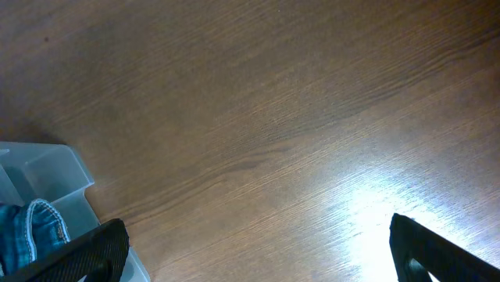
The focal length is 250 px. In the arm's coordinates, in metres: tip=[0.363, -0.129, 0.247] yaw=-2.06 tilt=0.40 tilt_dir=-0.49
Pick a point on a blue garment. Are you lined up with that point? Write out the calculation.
Blue garment: at (26, 218)
Going straight down, the gripper lands at: (248, 161)
Error right in the picture: about -0.206 m
Error up in the picture: about -0.043 m
Picture right, in the arm's axes = (cos(yaw), sin(yaw)) = (cos(-2.06), sin(-2.06)) = (-0.470, -0.883)
Picture up, in the arm's axes = (-sin(yaw), cos(yaw)) = (0.883, -0.470)
Move = error right * picture right + error up * picture up = -0.206 * (-0.470, -0.883) + (-0.043) * (0.883, -0.470) = (0.059, 0.202) m
New position = tip + move = (0.363, -0.129) + (0.059, 0.202) = (0.422, 0.073) m
Distance to move = sqrt(0.059^2 + 0.202^2) = 0.210 m
Lined up (within 0.02 m)? 0.210 >= 0.02, so no
